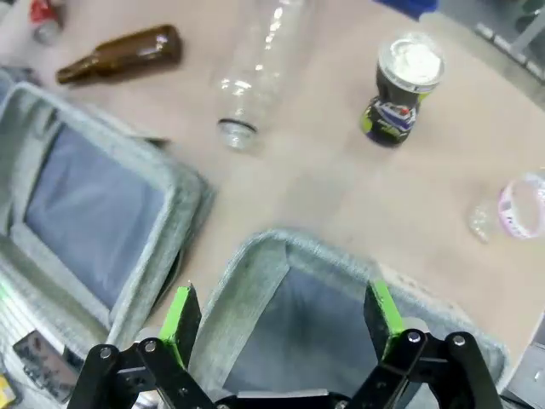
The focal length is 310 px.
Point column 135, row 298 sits 10.1in from the camera.
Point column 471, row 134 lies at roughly 12.3in from the camera.
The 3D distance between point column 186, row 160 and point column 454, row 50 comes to 14.8in.
